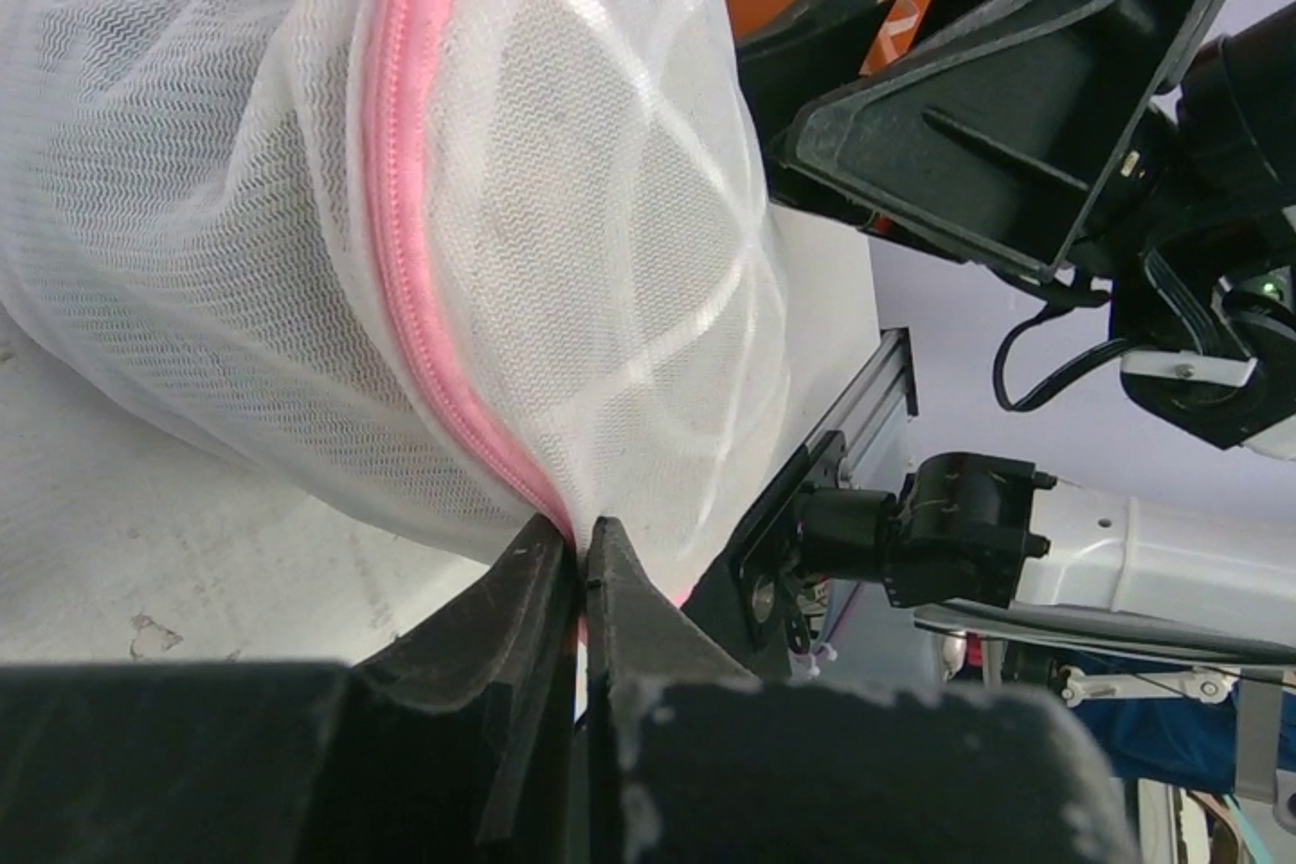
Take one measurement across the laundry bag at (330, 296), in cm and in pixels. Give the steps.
Actual size ≈ 16.8 cm
Endpoints: (0, 296), (785, 296)
Size in pixels = 785 − 0 = 785 px
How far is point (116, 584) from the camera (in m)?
0.194
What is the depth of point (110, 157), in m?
0.125
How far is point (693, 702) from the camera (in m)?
0.033
